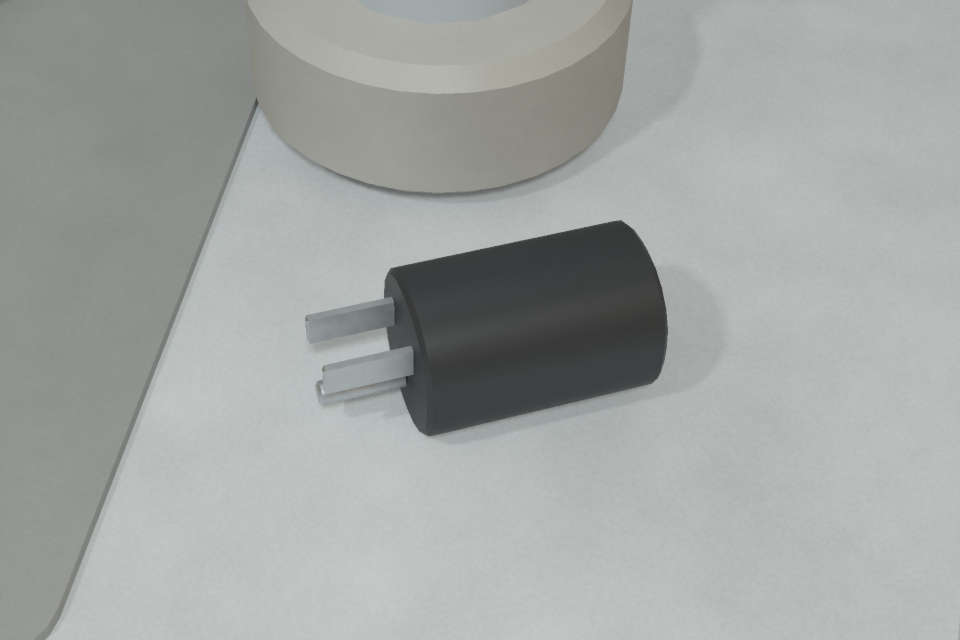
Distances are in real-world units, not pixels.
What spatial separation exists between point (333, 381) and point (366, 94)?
2.72 inches

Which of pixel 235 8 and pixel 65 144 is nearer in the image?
pixel 65 144

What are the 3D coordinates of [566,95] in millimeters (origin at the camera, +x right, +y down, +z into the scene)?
(18, -47, 329)

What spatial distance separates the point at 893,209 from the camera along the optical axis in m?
0.346

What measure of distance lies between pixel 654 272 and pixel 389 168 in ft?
0.236

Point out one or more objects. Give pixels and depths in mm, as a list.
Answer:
- plug (506, 329): 280 mm

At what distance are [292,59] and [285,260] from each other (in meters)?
0.042

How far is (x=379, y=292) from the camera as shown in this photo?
0.324m

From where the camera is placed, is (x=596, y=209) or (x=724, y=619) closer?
(x=724, y=619)

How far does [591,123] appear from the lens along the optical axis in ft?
1.127

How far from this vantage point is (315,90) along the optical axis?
1.069 feet

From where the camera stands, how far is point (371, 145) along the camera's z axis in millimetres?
329

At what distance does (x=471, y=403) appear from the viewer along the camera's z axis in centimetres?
28.4

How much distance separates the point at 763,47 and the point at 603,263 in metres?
0.121

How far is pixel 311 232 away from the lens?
1.102 feet

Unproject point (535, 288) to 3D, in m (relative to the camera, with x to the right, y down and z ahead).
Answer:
(0.010, -0.006, 0.283)

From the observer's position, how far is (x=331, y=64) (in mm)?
320

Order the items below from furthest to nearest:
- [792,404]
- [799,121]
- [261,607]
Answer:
[799,121]
[792,404]
[261,607]
